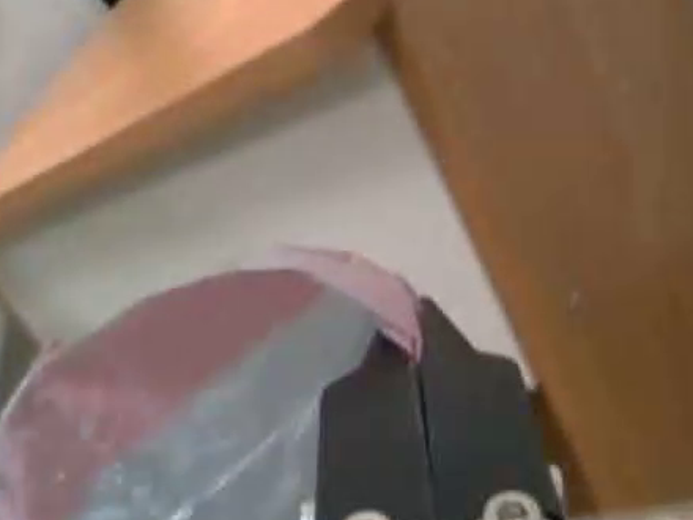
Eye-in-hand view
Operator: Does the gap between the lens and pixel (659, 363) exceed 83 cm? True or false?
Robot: False.
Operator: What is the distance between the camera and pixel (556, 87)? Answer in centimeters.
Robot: That's 35.2 cm.
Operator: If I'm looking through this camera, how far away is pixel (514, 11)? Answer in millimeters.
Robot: It's 329 mm away.
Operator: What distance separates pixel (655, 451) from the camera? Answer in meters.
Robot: Around 0.396 m.
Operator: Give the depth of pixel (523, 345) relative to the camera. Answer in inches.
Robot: Approximately 12.9 in.
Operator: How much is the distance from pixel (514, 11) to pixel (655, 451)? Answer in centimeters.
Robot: 19.1 cm
